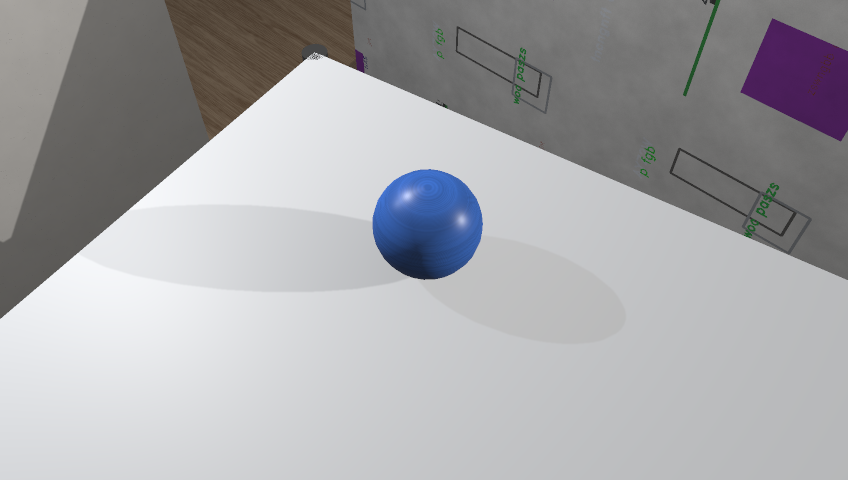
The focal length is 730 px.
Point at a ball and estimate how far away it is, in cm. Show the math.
Location: (427, 224)
Edge pixels: (402, 273), (451, 175)
Size in the image = √((451 - 402)² + (273 - 175)²) = 110 px
True size ≈ 3.8 cm
Distance = focal length · true size / size in the image = 730 · 3.8 / 110 = 25.2 cm
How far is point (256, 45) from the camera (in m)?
2.46
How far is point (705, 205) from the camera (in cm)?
82.2
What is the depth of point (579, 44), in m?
0.81
